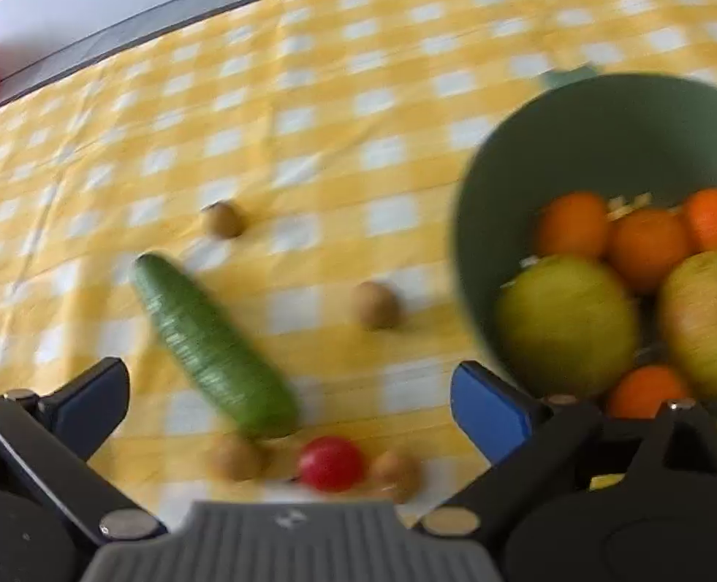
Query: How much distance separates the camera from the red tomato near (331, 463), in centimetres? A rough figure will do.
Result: around 24cm
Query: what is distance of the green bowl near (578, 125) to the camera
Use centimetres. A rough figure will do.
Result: around 26cm
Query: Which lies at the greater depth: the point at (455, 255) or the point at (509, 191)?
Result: the point at (509, 191)
